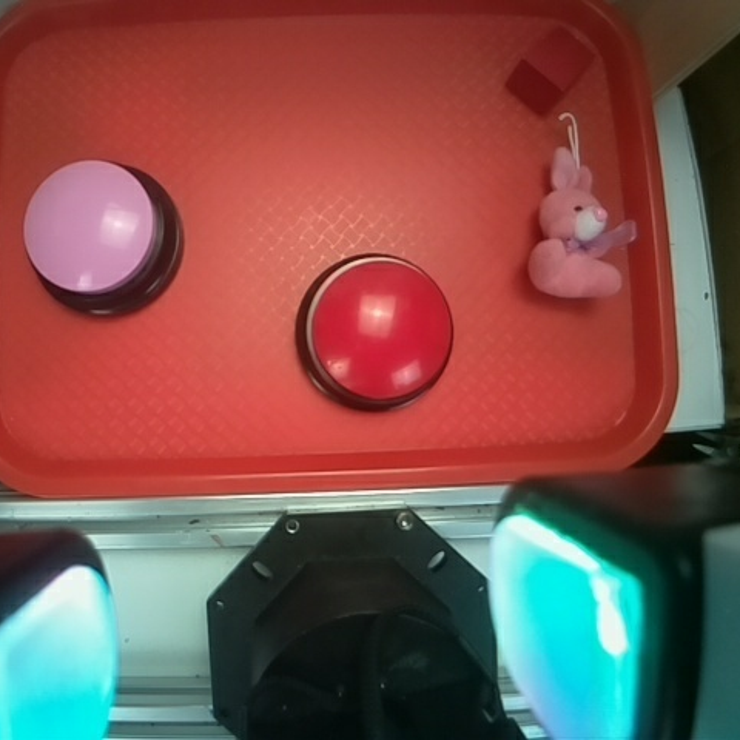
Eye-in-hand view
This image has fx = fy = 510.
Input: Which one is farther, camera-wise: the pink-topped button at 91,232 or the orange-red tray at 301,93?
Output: The orange-red tray.
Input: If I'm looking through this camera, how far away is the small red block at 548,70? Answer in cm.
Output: Approximately 28.1 centimeters.
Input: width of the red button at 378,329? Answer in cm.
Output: Approximately 8.2 centimeters.
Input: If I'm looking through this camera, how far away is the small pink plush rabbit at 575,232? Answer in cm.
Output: Approximately 26.8 centimeters.
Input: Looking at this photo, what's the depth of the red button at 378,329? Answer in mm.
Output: Approximately 266 millimeters.
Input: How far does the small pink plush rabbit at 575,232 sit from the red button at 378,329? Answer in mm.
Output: Approximately 120 millimeters.
